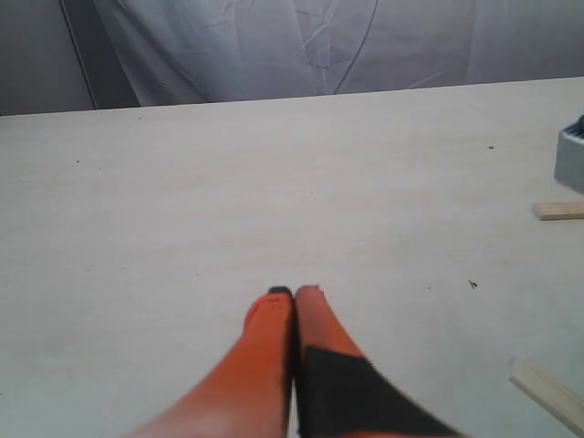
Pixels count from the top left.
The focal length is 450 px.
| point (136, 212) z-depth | 0.445 m |
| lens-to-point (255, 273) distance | 0.368 m |
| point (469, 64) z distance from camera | 0.781 m |
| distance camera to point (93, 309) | 0.345 m |
